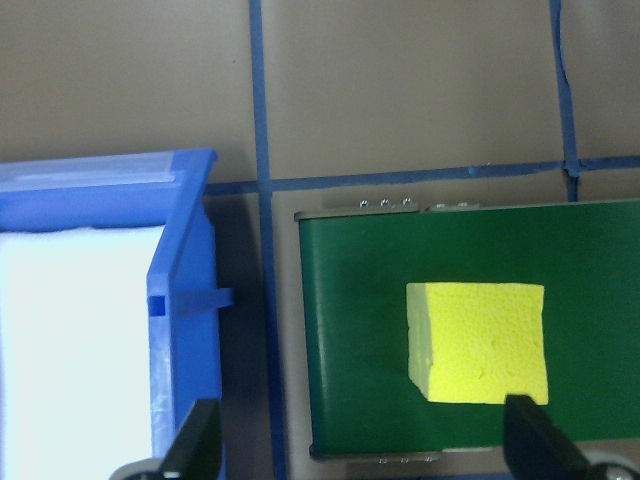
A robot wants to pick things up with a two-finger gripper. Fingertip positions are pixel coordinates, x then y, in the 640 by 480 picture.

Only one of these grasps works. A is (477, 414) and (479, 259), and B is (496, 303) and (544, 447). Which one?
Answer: A

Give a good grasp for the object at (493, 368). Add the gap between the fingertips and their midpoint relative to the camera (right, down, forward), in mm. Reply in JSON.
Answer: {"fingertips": [[462, 259], [484, 412]], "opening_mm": 87, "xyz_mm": [85, 54, 265]}

